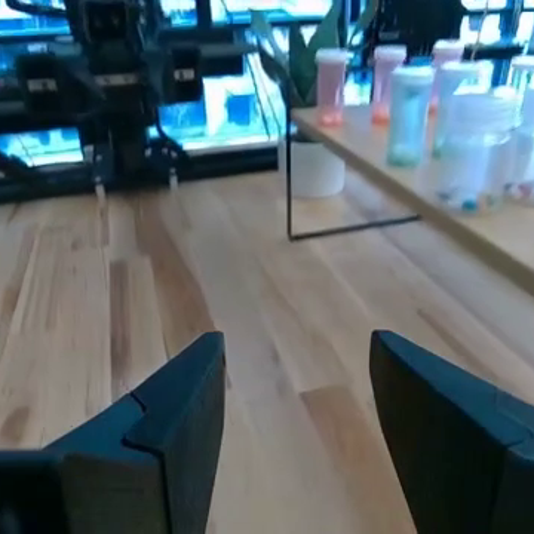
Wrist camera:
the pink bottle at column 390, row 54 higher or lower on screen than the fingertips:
higher
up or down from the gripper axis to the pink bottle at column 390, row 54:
up
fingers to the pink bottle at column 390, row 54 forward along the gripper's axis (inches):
14.0
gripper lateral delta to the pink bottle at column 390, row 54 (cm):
10.1 to the right
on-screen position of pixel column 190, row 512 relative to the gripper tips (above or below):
below
